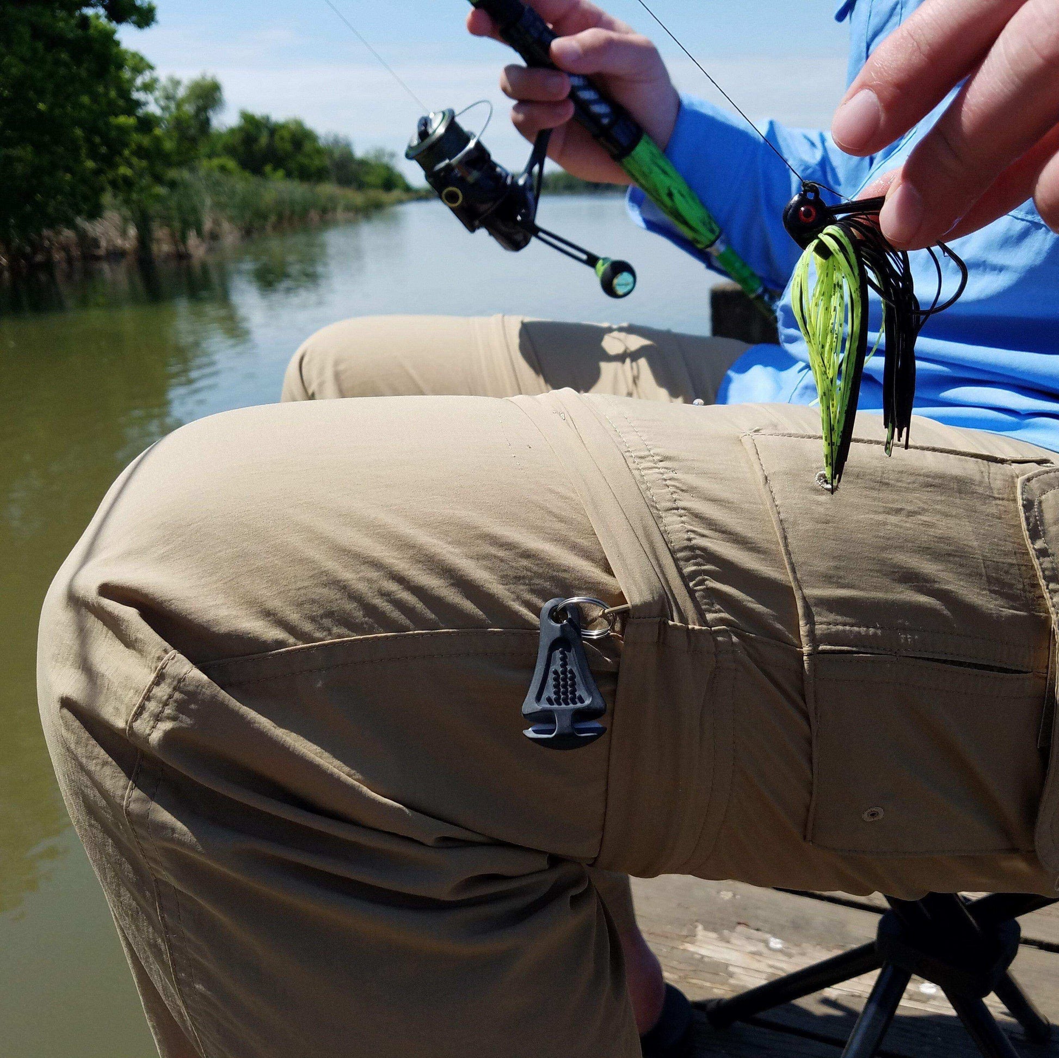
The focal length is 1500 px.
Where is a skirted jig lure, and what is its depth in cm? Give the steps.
Location: (845, 315)
Opposite edges: (837, 486), (845, 202)
Size in the image = sqrt((845 - 837)^2 + (486 - 202)^2) = 284 px
Physical size ≈ 9.0 cm
Depth = focal length * physical size / size in the image = 1500 * 9.0 / 284 = 47.5 cm
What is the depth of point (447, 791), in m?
0.482
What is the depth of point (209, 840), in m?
0.462
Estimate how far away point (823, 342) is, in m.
0.478
